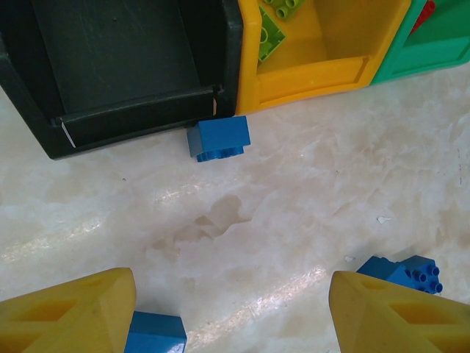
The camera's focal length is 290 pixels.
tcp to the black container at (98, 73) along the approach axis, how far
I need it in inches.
5.7 in from the fingertips.
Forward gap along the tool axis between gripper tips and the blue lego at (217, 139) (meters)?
Around 0.104 m to go.
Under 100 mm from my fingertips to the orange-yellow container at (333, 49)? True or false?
false
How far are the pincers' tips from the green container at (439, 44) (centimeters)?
Approximately 27.2 cm.
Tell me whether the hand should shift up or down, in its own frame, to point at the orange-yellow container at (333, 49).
You'd move up.
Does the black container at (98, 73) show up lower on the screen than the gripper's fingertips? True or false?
False.
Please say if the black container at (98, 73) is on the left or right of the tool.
I'm going with left.
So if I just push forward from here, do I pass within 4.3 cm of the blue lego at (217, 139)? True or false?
true
